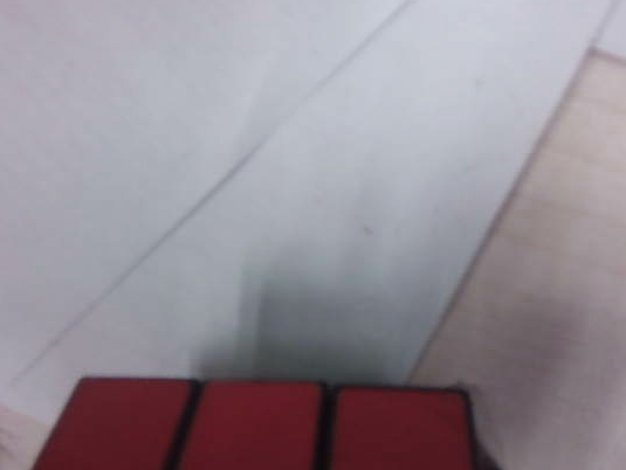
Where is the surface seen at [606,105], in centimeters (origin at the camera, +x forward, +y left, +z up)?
(7.4, -4.2, 1.8)

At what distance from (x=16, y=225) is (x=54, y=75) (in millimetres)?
33

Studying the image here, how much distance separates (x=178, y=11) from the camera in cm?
8.3

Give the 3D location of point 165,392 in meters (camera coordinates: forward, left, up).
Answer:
(0.081, 0.022, -0.023)

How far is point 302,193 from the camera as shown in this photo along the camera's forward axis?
0.299ft

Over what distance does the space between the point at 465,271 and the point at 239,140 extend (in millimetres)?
44

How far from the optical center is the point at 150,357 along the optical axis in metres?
0.116

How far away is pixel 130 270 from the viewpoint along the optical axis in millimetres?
107

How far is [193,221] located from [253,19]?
3.8 cm

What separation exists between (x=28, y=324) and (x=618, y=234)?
118 mm

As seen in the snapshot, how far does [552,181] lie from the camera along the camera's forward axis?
8.0 centimetres

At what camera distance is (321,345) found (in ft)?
0.341

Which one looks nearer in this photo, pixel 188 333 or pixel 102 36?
pixel 102 36

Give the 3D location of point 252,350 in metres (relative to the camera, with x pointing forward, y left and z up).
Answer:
(0.109, 0.012, -0.023)

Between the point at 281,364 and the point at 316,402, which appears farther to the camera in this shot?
the point at 281,364

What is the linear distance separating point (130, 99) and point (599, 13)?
0.073m

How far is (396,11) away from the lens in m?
0.075

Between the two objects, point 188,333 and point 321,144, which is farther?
point 188,333

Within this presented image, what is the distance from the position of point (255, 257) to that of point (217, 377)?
3.1 cm

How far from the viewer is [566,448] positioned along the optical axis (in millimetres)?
101

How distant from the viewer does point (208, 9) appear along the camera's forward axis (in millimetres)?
82
